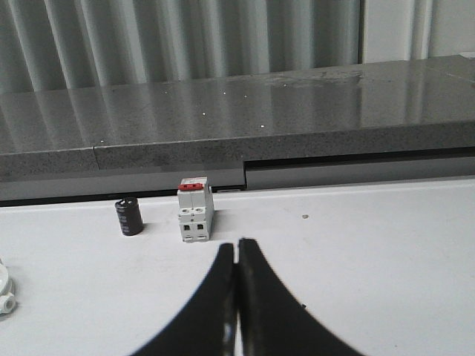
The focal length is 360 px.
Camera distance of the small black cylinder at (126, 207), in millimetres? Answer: I'd estimate 490 mm.
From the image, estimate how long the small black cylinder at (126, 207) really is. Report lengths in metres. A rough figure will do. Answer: It's about 0.05 m long.
